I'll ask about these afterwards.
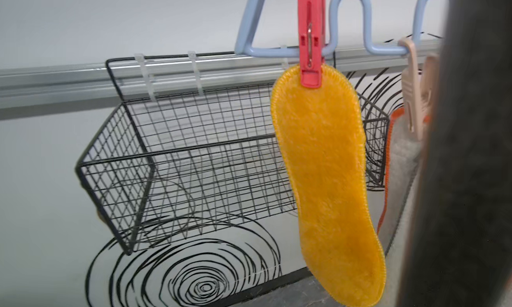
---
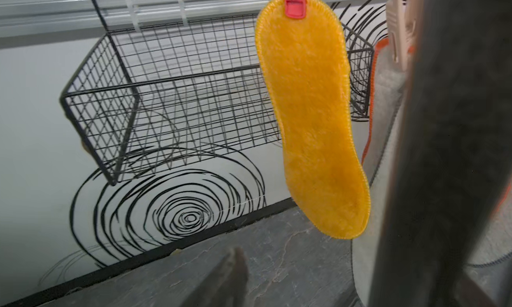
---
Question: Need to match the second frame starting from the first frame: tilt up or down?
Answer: down

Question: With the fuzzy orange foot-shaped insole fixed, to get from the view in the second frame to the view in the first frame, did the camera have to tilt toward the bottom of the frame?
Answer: no

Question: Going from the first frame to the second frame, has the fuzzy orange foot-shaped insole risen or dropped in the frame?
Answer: risen

